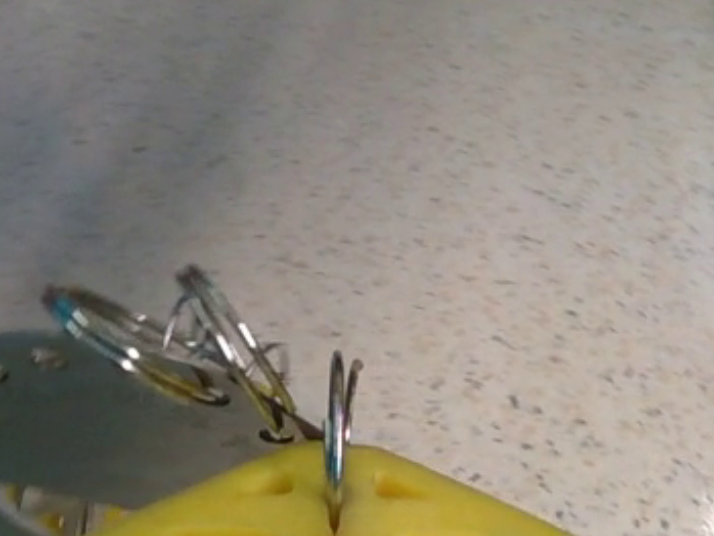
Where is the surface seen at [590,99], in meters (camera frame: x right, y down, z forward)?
(0.118, -0.086, 0.403)

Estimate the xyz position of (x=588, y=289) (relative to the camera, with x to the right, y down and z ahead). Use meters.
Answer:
(0.094, 0.008, 0.331)

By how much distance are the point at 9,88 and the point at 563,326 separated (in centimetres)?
30.3

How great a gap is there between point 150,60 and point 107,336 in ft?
1.166

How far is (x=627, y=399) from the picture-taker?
0.302 meters

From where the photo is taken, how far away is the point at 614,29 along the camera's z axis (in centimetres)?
43.9

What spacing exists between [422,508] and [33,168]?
13.53 inches

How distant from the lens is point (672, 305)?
1.072 ft

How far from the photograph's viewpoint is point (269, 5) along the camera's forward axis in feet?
1.492

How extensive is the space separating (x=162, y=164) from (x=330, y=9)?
149mm

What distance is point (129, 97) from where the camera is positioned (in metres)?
0.405

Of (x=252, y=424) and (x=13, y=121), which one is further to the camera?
(x=13, y=121)

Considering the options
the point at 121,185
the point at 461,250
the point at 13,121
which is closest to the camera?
the point at 461,250

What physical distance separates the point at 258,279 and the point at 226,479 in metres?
0.255

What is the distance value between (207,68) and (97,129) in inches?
2.73

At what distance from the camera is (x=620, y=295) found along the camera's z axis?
0.330m

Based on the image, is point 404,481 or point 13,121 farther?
point 13,121

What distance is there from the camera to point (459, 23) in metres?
0.443

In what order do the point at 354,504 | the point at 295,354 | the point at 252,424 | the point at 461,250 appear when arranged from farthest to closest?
the point at 461,250
the point at 295,354
the point at 252,424
the point at 354,504

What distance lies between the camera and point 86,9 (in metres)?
0.452

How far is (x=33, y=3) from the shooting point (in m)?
0.456

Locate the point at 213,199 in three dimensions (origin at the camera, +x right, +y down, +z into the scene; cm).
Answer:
(-6.6, -3.2, 36.2)

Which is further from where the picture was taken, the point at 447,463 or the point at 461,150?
the point at 461,150
